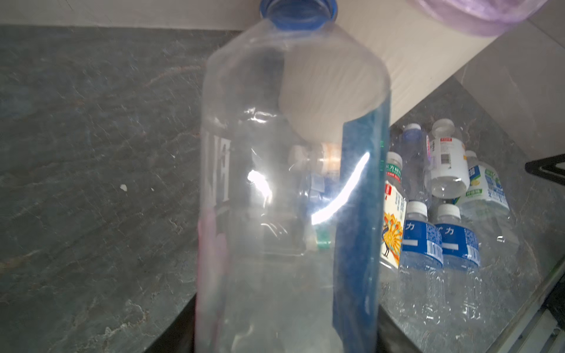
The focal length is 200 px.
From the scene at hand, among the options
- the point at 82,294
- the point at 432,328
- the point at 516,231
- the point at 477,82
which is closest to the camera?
the point at 82,294

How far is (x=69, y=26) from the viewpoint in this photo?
356 mm

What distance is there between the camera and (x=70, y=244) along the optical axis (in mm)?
224

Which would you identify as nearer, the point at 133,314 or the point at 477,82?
the point at 133,314

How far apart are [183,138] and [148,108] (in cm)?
7.7

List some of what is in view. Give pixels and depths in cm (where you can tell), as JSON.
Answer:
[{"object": "blue-capped bottle", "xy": [290, 184]}, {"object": "bin", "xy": [484, 16], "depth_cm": 17.3}]

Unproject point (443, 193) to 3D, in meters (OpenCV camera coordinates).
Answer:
(0.309, 0.047, 0.378)

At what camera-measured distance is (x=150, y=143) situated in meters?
0.299

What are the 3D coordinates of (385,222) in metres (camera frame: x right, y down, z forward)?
(0.138, 0.068, 0.265)

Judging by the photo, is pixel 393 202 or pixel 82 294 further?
pixel 393 202

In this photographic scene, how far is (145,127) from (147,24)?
25.5 centimetres

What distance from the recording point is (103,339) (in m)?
0.198

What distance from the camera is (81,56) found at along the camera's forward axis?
1.099 ft

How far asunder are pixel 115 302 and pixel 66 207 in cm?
12.4

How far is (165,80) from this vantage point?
1.172ft

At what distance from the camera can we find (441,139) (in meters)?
0.406

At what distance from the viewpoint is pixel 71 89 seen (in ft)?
1.000

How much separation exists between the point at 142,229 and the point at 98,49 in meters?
0.325
